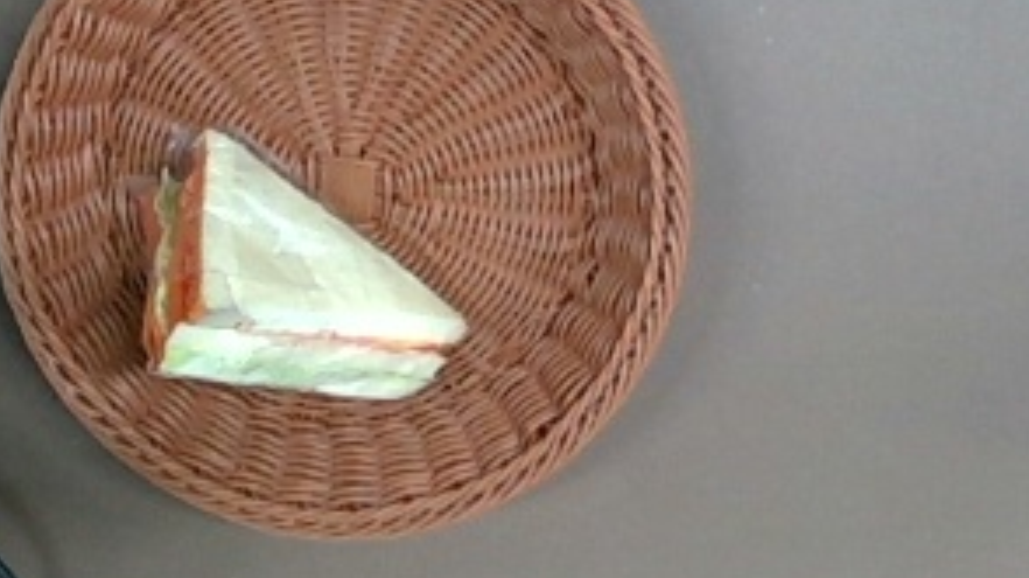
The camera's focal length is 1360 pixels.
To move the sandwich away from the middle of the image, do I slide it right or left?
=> Left.
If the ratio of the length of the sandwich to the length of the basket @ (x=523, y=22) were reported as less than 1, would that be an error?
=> No.
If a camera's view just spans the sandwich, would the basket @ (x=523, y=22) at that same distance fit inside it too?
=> No.
